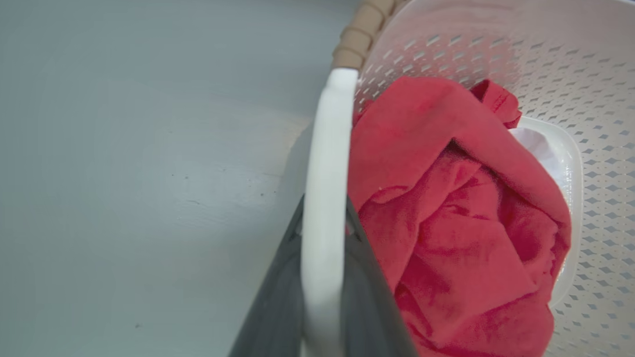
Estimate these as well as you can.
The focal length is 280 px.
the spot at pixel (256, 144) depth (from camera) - 23.4 centimeters.
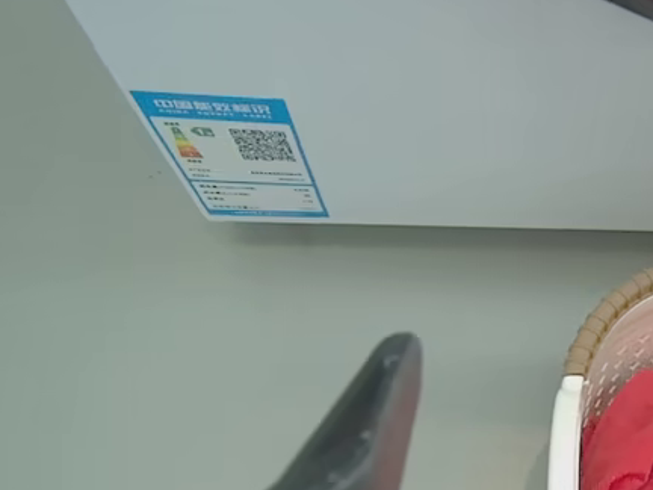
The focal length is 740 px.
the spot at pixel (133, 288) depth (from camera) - 50.1 centimeters.
